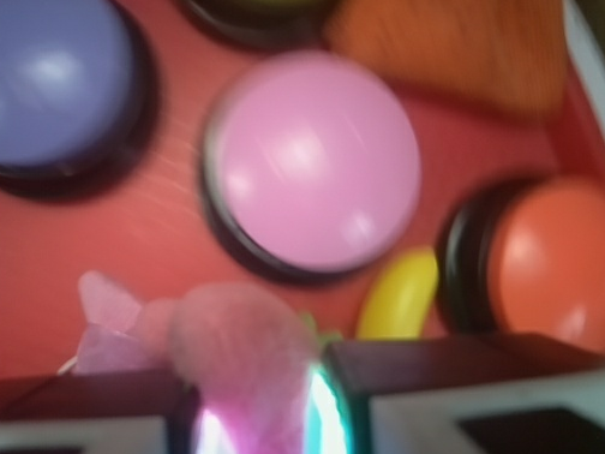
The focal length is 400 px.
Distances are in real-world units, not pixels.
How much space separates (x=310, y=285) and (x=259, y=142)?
0.065 meters

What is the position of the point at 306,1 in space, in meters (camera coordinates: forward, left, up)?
(0.149, -0.002, 0.083)

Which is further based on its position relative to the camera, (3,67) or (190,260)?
(190,260)

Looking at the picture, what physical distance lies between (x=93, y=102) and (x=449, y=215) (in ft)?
0.480

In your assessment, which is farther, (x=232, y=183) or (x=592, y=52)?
(x=592, y=52)

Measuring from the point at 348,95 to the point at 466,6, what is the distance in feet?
0.226

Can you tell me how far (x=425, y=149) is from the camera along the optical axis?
0.587ft

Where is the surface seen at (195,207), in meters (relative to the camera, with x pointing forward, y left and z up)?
(0.159, 0.043, 0.008)

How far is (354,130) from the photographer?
136 millimetres

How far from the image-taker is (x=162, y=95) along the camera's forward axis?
15.9 cm

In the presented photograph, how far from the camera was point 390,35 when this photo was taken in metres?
0.154

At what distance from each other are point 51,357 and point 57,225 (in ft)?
0.175

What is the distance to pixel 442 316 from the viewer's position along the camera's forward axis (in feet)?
0.569

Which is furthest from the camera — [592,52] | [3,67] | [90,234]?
[592,52]

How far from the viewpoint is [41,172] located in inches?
5.10

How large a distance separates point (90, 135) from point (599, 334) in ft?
0.670

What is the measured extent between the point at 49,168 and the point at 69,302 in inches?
2.13

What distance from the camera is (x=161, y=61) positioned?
160mm

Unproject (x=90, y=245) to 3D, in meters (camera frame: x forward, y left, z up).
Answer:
(0.151, 0.084, -0.007)

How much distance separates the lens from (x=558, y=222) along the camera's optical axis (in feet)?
0.500

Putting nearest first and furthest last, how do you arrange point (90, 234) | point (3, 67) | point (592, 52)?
point (3, 67)
point (90, 234)
point (592, 52)

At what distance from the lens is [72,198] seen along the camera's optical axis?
0.150 m

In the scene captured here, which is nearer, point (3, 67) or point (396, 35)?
point (3, 67)
